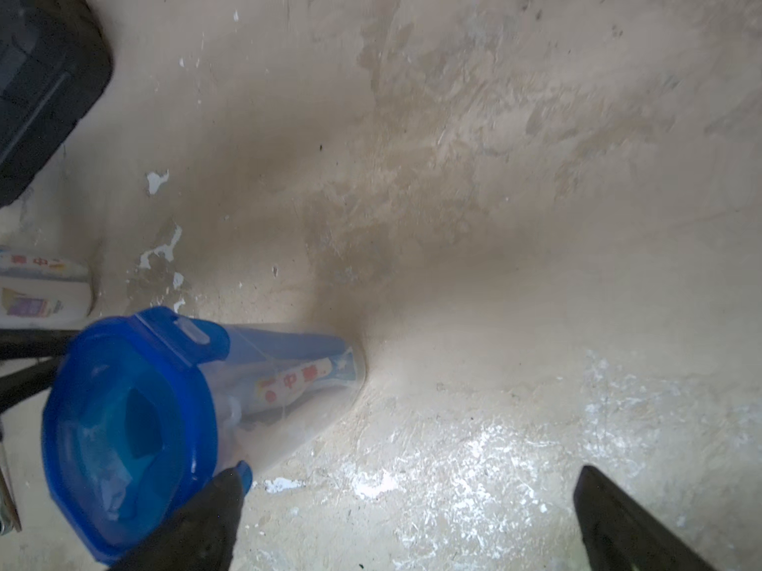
Input: my fingertips and the blue clip lid: how far apart, in inches? Number only.
Output: 4.4
